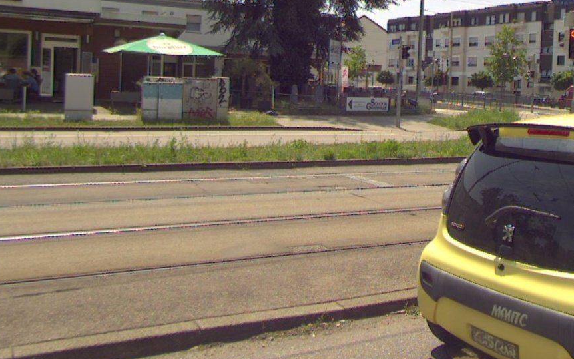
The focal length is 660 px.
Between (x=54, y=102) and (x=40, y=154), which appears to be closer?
(x=40, y=154)

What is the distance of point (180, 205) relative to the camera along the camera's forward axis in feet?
26.1

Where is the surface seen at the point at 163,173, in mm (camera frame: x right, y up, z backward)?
(-1851, 107, -10309)

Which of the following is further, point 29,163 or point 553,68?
point 553,68

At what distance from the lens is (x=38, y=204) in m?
7.66

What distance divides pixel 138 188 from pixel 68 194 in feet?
2.94

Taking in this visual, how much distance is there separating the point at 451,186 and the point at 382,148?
356 inches

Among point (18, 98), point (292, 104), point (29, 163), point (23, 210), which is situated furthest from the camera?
point (292, 104)

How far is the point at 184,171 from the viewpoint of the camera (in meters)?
10.5

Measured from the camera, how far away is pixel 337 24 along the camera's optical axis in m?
39.1

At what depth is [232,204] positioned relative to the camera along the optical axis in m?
7.88

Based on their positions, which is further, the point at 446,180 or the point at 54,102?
the point at 54,102

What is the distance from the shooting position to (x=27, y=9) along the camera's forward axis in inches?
1000

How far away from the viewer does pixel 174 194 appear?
28.1 ft

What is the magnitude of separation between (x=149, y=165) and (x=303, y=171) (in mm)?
2448

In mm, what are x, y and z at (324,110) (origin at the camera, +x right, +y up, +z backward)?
(1645, 2870, -28136)

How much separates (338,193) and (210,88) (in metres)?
14.7

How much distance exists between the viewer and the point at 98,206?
25.0 ft

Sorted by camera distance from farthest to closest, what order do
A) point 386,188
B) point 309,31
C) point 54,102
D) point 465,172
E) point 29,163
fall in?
point 309,31
point 54,102
point 29,163
point 386,188
point 465,172

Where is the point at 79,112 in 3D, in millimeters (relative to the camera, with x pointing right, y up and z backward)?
(-6476, 2070, -21471)

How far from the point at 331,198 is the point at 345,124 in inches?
623

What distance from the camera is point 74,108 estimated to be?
2151 cm

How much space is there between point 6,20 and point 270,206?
23208 millimetres
